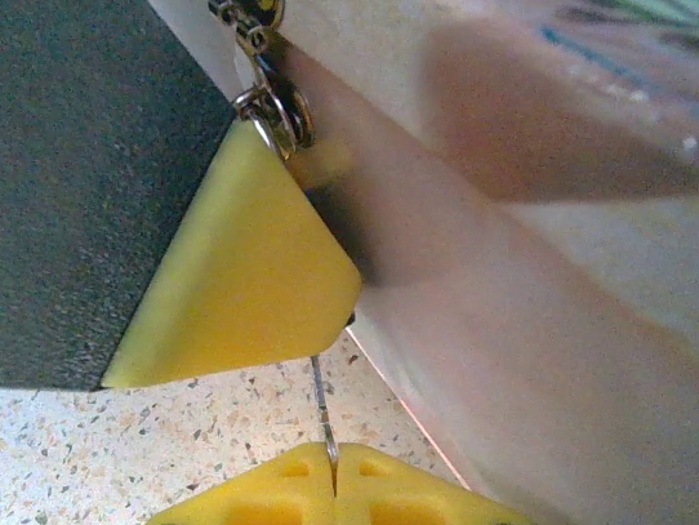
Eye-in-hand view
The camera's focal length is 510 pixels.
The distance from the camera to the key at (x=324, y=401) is 14.7 cm.
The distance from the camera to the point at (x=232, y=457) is 14.4 cm.
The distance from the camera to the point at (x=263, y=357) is 7.1 cm.
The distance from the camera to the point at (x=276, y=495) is 7.0 cm.
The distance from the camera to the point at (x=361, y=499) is 6.9 cm.
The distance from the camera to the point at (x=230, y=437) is 14.8 cm.
